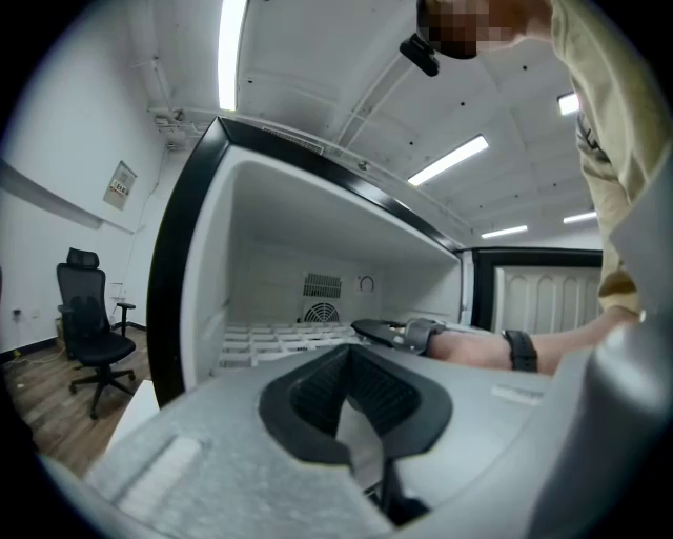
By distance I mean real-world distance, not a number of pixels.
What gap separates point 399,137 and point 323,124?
1.238 metres

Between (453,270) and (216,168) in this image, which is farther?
(453,270)

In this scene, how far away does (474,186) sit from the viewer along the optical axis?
2.677 m

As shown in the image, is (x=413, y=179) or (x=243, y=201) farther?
(x=413, y=179)

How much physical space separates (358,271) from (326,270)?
0.281 feet

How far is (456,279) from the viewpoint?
270mm

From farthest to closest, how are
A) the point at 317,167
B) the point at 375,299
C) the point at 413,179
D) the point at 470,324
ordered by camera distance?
the point at 413,179 → the point at 375,299 → the point at 470,324 → the point at 317,167

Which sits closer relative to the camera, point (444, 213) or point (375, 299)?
point (375, 299)

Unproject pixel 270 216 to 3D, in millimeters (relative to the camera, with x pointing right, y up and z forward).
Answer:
(-76, 57, 161)

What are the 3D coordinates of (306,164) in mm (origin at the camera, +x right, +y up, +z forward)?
(-26, 80, 108)

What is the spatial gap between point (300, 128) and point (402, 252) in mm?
2865

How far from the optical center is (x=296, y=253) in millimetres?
299

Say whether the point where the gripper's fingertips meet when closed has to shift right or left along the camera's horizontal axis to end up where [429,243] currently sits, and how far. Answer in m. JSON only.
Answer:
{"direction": "right", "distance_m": 0.120}

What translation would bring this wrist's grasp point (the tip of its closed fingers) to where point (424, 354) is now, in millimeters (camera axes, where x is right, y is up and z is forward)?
(85, -42, 41)

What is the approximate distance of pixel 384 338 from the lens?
178 mm

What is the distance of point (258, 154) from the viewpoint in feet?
0.291

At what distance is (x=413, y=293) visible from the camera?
34.2 centimetres

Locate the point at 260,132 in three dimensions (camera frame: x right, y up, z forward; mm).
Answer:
(-58, 99, 87)

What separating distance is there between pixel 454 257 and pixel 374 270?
196mm

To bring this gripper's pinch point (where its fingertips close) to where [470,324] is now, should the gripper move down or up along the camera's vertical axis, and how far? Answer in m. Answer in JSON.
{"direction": "down", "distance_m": 0.052}

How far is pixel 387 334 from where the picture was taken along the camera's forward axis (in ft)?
0.610

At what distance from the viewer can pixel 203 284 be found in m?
0.080

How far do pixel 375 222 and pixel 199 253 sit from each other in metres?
0.157

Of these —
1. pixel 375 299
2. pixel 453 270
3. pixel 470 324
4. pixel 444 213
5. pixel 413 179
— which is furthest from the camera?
pixel 444 213

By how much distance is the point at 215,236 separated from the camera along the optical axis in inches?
3.49

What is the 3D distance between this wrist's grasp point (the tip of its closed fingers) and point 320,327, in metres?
0.193

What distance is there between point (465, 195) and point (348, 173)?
4.507 m
